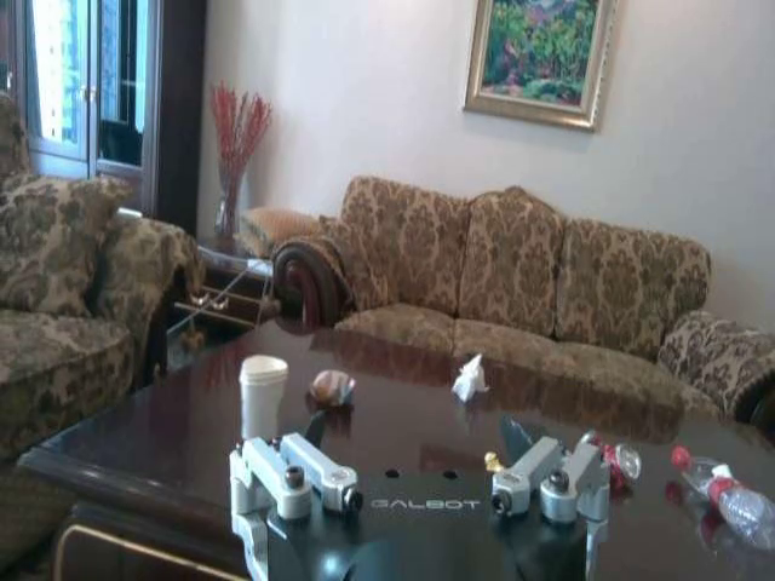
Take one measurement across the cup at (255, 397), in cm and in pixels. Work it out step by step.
True size ≈ 6.6 cm
Edges: (240, 397), (282, 397)
Apparent size = 282 − 240 = 42 px
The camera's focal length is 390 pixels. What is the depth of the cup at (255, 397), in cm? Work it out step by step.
Distance from the camera = focal length × true size ÷ apparent size = 390 × 6.6 ÷ 42 = 61.3 cm
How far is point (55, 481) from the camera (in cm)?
53.6
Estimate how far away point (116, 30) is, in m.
2.349
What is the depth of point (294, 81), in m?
2.593
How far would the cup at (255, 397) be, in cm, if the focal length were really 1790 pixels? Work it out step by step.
Distance from the camera = focal length × true size ÷ apparent size = 1790 × 6.6 ÷ 42 = 281.3 cm
